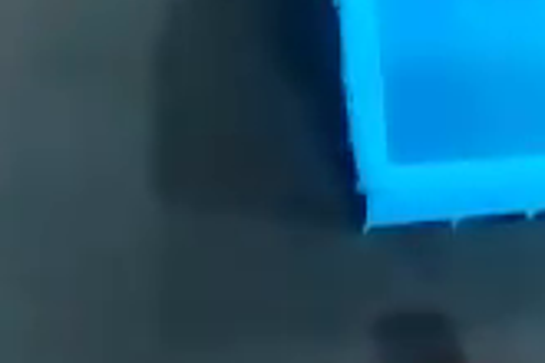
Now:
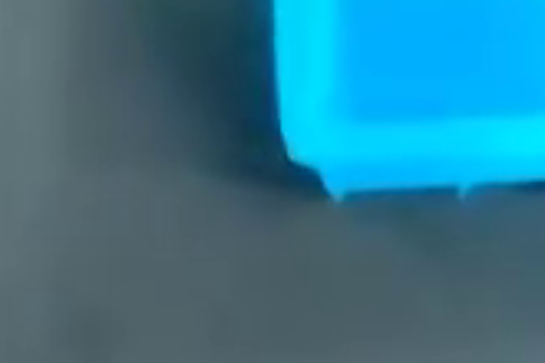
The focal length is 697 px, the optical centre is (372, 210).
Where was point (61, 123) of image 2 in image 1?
[150, 176]
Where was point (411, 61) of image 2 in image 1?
[411, 131]
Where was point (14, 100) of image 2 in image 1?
[109, 158]
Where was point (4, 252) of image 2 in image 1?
[107, 273]
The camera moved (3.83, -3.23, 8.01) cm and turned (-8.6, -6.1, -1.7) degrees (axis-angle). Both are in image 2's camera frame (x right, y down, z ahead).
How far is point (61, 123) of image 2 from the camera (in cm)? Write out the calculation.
In image 1: (150, 176)
Lens distortion: too large to triangulate
Depth: about 21.0 cm
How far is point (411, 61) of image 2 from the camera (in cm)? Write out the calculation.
In image 1: (411, 131)
Lens distortion: small
Without the rotation = (411, 131) rotated by (8.6, 6.1, 1.7) degrees = (493, 23)
Disparity in x = 493 - 411 = 82 px
Pixels from centre = 493 - 372 = 121 px
Depth = (focal length * move right - pixels from centre * move ahead) / disparity = (697 * 3.83 - 121 * 8.01) / 82 = (2669.51 - 969.21) / 82 = 1700.3 / 82 = 20.7 cm
